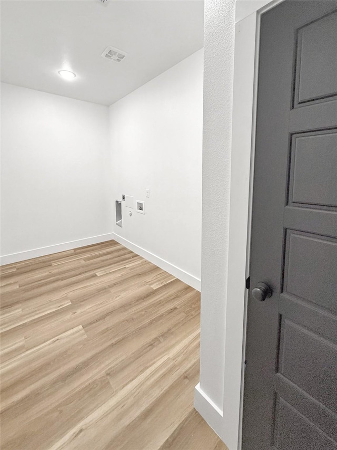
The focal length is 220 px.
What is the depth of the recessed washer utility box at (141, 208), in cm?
352.8
